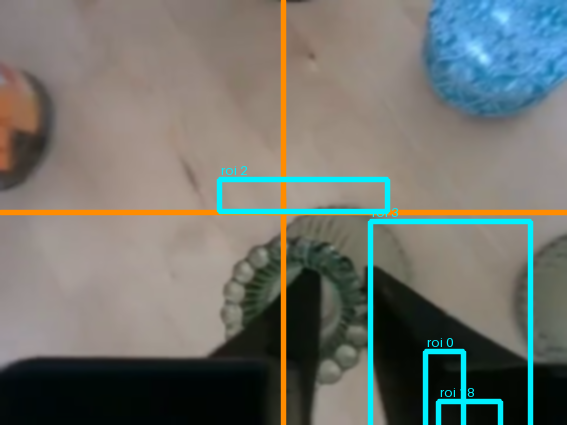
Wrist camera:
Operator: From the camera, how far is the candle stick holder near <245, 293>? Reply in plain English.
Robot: Around 107 millimetres.
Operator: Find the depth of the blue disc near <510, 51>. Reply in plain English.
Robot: It's 140 millimetres away.
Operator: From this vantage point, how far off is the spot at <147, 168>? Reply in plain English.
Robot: Estimated at 213 millimetres.
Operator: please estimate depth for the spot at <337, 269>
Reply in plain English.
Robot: 95 millimetres.
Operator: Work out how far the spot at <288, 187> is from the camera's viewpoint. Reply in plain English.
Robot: Approximately 193 millimetres.
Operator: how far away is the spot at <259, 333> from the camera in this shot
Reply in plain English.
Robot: Looks like 66 millimetres.
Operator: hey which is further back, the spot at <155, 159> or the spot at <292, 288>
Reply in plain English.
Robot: That's the spot at <155, 159>.
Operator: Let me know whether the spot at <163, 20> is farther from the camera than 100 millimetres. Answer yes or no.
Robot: yes
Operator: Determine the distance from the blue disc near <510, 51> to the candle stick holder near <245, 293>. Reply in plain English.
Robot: I'd say 132 millimetres.
